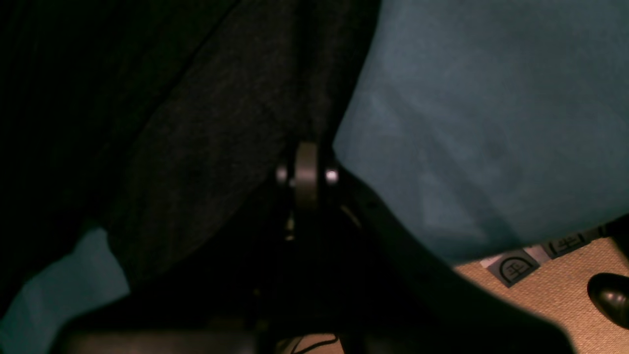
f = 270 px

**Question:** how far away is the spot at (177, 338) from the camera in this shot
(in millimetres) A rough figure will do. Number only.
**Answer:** 37

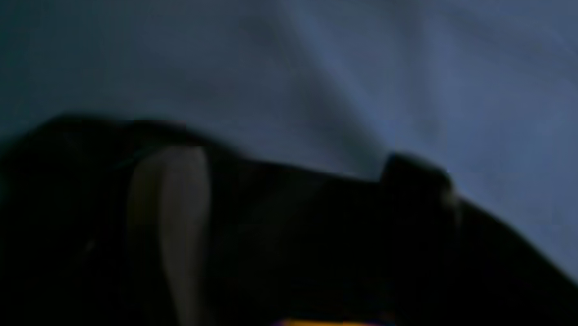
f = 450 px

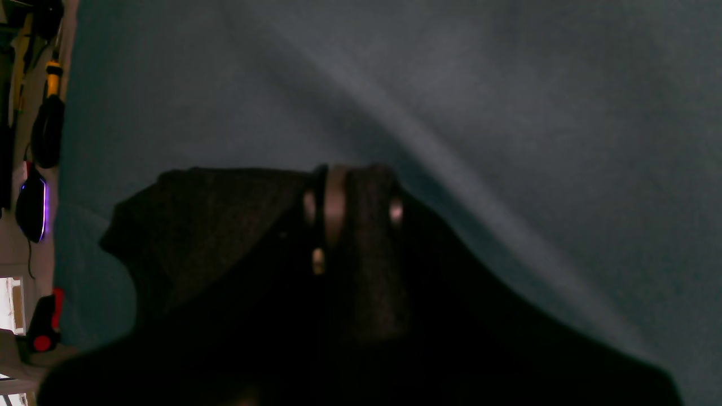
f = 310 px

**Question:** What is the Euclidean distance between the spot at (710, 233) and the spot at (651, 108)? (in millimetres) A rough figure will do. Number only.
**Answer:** 34

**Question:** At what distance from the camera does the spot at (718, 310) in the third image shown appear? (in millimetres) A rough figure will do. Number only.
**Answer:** 73

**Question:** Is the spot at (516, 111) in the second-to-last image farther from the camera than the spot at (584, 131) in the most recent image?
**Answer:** yes

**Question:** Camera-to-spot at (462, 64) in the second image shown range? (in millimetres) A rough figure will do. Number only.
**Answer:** 280

